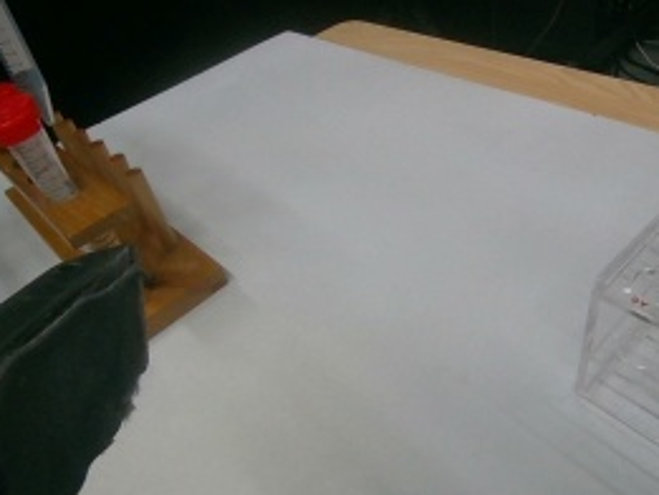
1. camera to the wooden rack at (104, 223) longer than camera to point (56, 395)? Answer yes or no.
Yes.
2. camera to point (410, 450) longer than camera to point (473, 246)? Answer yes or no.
No.
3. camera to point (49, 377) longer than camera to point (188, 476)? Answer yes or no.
No.
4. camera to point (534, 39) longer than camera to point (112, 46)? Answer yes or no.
Yes.
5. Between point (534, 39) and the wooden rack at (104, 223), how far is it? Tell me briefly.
About 151.6 centimetres, straight-line.
